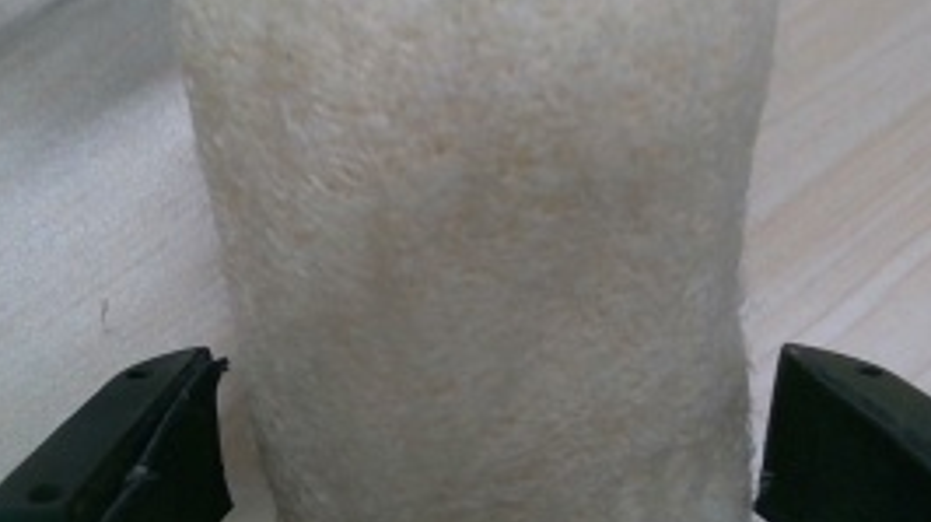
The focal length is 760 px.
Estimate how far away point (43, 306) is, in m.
0.118
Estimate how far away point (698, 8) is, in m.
0.062
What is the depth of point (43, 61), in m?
0.113
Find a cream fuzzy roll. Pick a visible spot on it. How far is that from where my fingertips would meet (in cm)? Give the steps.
Where the fingertips would meet: pixel (485, 394), depth ≈ 11.4 cm
Cream fuzzy roll: pixel (474, 292), depth ≈ 6.8 cm
Ahead = object depth - fingertip depth = 6.8 - 11.4 = -4.6 cm
Right of the fingertips ≈ -0.5 cm
Down from the fingertips ≈ -1.2 cm
Distance = √(ahead² + right² + down²) = √((-4.6)² + (-0.5)² + (-1.2)²) = 4.8 cm
